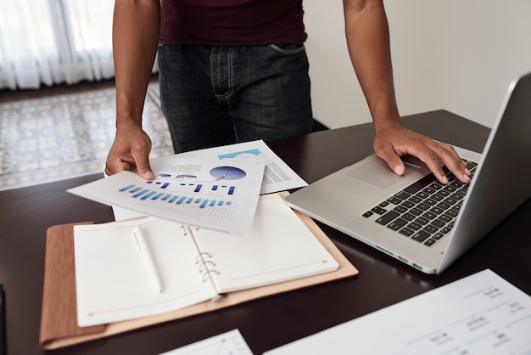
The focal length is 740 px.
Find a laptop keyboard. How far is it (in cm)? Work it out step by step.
Pixel: (423, 208)
Edge pixels: (376, 222), (467, 188)
Span in the image = sqrt((467 - 376)^2 + (222 - 188)^2) = 97 px
Real span ≈ 12.2 cm
Distance = focal length * real span / span in the image = 740 * 12.2 / 97 = 93.1 cm
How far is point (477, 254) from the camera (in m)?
0.87
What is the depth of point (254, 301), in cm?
79.8
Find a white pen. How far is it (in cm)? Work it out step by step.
Pixel: (148, 257)
Edge pixels: (135, 226), (161, 291)
Span in the image = sqrt((161 - 135)^2 + (291 - 226)^2) = 70 px
Real span ≈ 8.0 cm
Distance = focal length * real span / span in the image = 740 * 8.0 / 70 = 84.6 cm
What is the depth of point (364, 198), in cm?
95.8
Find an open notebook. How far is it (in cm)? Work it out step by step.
Pixel: (226, 251)
Edge pixels: (42, 297), (335, 246)
Span in the image = sqrt((335 - 42)^2 + (297 - 246)^2) = 297 px
Real span ≈ 33.3 cm
Distance = focal length * real span / span in the image = 740 * 33.3 / 297 = 83.0 cm
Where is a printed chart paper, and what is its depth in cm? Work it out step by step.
Pixel: (187, 193)
Edge pixels: (69, 189), (258, 194)
Span in the image = sqrt((258 - 69)^2 + (194 - 189)^2) = 189 px
Real span ≈ 23.4 cm
Distance = focal length * real span / span in the image = 740 * 23.4 / 189 = 91.6 cm
